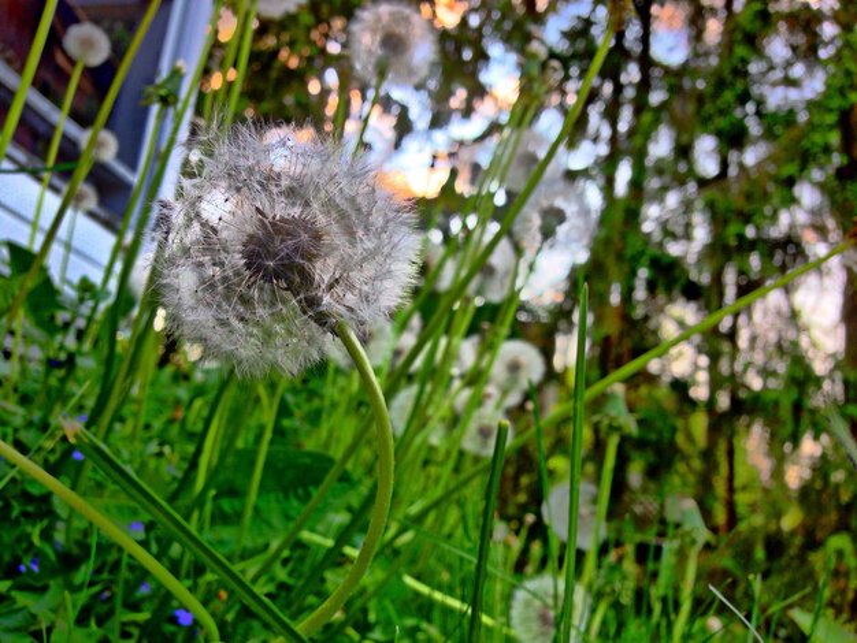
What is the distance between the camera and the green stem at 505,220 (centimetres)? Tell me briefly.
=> Somewhere near 31.9 cm.
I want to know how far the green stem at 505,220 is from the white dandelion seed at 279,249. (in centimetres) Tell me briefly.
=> Close to 10.8 cm.
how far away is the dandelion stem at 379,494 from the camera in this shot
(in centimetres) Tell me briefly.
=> Close to 21.7 cm.
